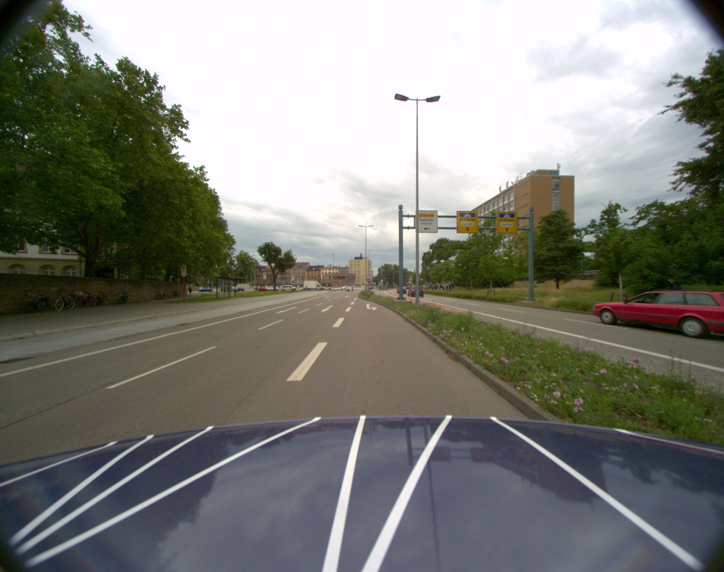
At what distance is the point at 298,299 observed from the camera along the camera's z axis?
34.2 m

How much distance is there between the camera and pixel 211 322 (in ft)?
44.7

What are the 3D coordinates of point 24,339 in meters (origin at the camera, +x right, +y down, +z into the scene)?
(-12.00, 1.78, 8.99)

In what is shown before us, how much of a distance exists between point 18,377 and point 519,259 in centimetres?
5821

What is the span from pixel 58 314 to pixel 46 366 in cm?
1305

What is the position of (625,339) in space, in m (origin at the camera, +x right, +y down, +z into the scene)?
(8.11, 1.56, 7.88)

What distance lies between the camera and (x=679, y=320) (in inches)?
308

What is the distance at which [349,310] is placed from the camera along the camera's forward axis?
58.1 feet

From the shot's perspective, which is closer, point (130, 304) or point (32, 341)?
point (32, 341)

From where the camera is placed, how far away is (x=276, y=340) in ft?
27.6

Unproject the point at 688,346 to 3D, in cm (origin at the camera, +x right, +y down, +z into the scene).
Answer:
(901, 159, 706)

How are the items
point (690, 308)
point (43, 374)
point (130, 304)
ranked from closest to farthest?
1. point (43, 374)
2. point (690, 308)
3. point (130, 304)

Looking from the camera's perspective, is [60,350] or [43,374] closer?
[43,374]

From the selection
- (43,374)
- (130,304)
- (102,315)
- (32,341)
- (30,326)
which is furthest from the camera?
(130,304)

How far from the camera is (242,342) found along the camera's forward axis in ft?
27.3

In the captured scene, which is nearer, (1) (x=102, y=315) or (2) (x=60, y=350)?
(2) (x=60, y=350)

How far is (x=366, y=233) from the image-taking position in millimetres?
45572

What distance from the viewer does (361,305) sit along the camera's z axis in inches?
852

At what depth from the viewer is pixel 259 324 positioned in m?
12.4

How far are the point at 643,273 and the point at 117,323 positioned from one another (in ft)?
113

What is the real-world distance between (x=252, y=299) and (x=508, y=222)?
27.4 metres

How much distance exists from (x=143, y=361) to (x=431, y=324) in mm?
8252

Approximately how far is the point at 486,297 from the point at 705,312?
2124 cm
